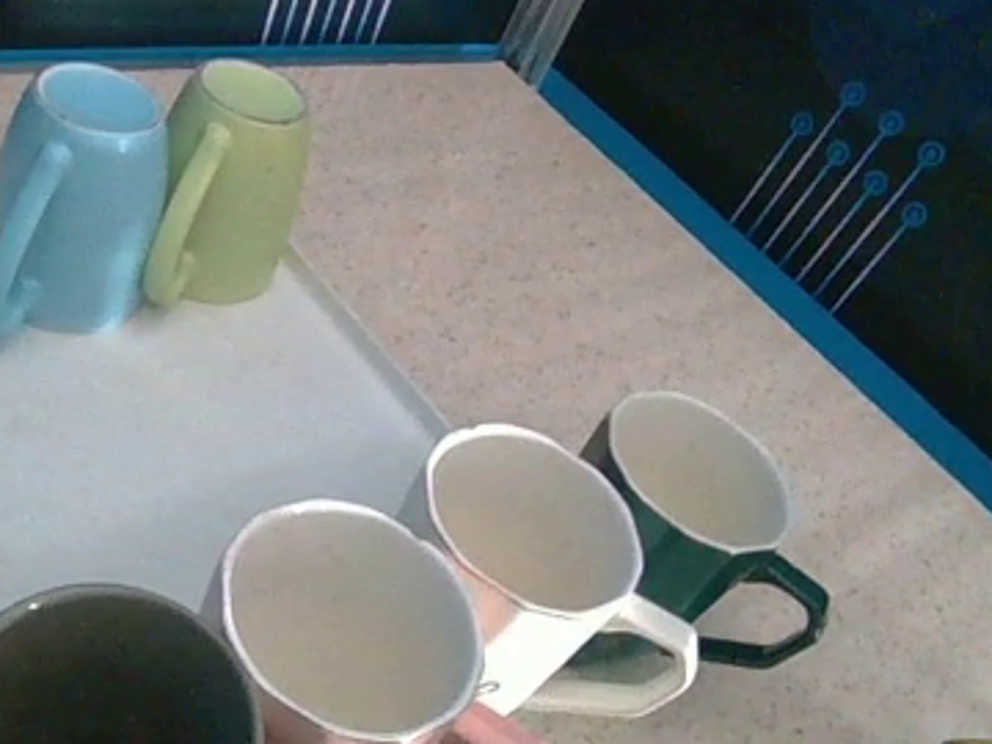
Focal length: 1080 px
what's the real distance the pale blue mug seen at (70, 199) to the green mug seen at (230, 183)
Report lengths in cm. 8.4 cm
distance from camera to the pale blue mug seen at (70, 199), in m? 0.460 m
